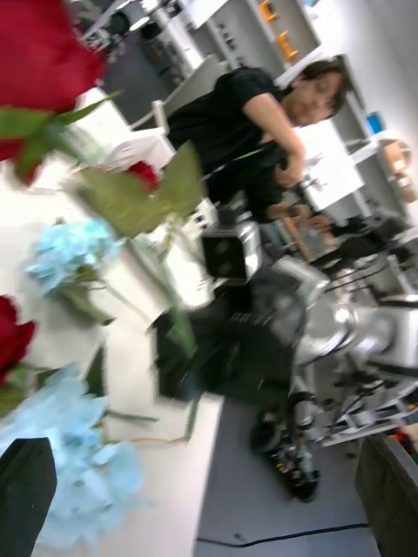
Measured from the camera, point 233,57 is 4107 millimetres away.
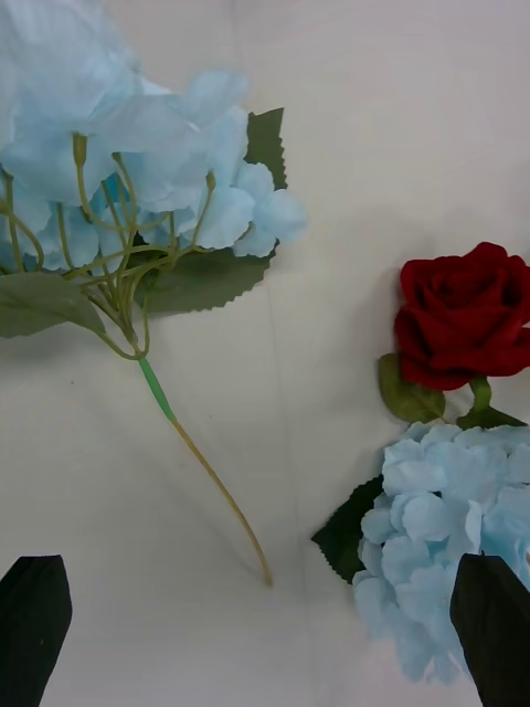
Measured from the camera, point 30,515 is 203 millimetres away.
